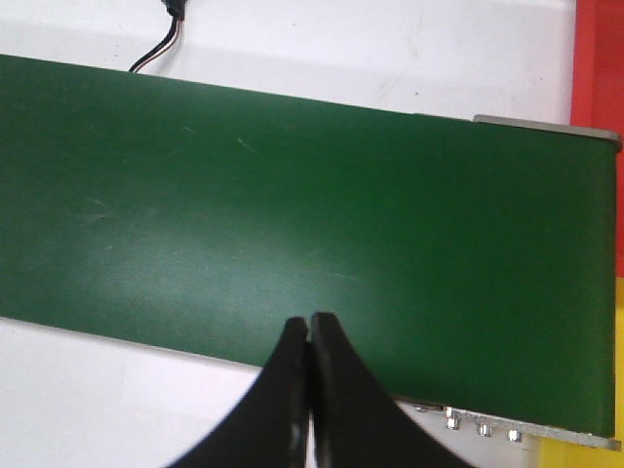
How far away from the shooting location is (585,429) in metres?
0.216

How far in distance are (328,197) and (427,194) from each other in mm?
53

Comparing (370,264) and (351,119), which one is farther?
(351,119)

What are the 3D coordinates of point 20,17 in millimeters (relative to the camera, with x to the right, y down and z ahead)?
(-233, -167, 392)

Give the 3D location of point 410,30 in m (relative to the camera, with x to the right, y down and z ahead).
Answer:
(0.078, -0.148, 0.371)

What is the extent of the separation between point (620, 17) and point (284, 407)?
417 mm

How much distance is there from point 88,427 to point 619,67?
1.418 ft

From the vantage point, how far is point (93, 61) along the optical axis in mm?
375

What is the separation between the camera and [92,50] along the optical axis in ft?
1.242

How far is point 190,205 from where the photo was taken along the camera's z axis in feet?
0.847

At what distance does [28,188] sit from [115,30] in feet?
0.584

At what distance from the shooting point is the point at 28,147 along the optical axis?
0.272 metres

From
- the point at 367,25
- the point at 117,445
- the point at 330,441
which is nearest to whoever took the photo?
the point at 330,441

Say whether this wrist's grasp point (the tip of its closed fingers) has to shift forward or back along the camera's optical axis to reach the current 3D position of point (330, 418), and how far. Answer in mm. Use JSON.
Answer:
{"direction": "back", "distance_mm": 43}

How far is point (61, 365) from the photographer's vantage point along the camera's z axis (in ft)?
0.999

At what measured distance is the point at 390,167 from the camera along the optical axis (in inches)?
10.22

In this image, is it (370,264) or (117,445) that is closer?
(370,264)

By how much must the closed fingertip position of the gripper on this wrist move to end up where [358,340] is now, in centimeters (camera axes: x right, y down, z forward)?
(2.1, 2.5, 11.6)

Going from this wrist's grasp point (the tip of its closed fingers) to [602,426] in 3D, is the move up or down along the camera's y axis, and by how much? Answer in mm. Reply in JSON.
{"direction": "down", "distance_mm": 59}

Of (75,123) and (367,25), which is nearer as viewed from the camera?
(75,123)

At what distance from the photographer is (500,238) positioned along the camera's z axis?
0.245 metres

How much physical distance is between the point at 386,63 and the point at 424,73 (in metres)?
0.029

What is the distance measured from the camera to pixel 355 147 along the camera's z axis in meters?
0.264

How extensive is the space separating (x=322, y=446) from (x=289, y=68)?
0.322 meters

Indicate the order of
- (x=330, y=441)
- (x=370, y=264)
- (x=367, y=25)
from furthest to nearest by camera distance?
(x=367, y=25)
(x=370, y=264)
(x=330, y=441)

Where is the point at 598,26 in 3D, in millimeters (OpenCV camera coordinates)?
(216, -146, 361)

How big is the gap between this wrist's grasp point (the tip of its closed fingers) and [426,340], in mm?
129
